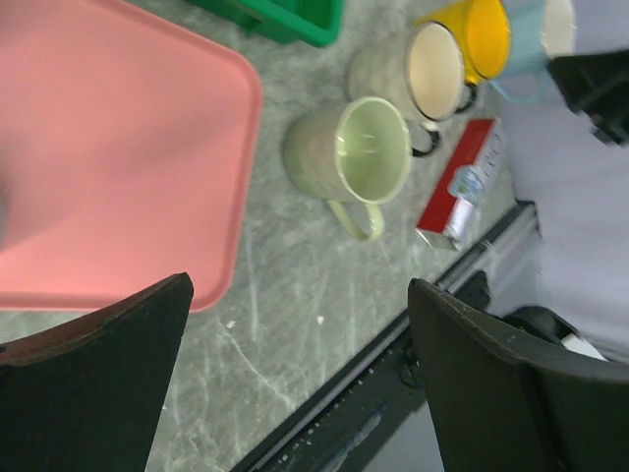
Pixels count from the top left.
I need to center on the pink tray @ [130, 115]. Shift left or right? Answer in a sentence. The lateral correction needed for the pink tray is to the left.
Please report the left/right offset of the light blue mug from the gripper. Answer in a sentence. The off-center distance of the light blue mug from the gripper centerline is 25.3 cm right.
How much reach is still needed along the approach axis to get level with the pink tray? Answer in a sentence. The forward distance from the fingertips along the tool axis to the pink tray is 17.0 cm.
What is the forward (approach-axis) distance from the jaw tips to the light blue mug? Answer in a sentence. Ignoring sideways offset, the light blue mug is ahead of the fingertips along the gripper's axis by 36.8 cm.
